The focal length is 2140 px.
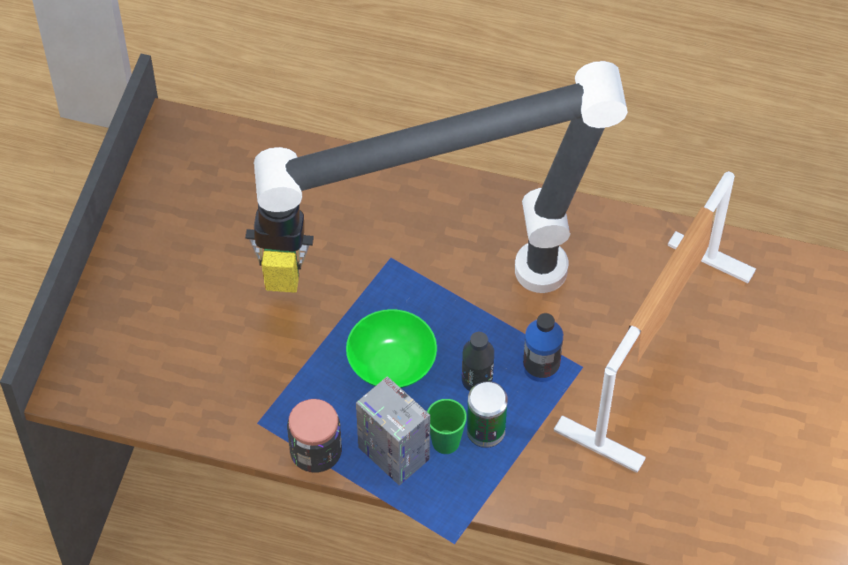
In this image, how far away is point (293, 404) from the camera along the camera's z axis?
3689 millimetres

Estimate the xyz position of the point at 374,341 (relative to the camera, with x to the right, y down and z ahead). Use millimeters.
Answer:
(-87, 103, 3744)

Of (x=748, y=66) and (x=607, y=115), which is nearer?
(x=607, y=115)

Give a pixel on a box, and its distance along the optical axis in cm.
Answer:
(393, 430), 348.1 cm

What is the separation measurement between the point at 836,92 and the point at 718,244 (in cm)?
129.8

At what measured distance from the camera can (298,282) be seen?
3761mm

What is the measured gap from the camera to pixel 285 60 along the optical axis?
5.007m

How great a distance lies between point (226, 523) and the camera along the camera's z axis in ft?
14.364

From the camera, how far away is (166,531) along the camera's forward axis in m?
4.368

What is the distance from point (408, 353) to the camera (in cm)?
373.8

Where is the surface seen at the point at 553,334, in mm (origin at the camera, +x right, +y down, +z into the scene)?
(219, 87, 3614)

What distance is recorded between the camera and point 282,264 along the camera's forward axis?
368.5 centimetres

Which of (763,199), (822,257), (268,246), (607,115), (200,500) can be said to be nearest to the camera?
(607,115)

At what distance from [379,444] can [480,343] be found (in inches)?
9.50

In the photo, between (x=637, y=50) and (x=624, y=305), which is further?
(x=637, y=50)

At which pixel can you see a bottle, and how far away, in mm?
(542, 349), 3620 mm

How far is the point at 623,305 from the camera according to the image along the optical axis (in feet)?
12.455

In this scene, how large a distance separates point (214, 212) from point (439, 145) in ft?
2.081

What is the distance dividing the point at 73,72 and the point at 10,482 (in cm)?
94.0
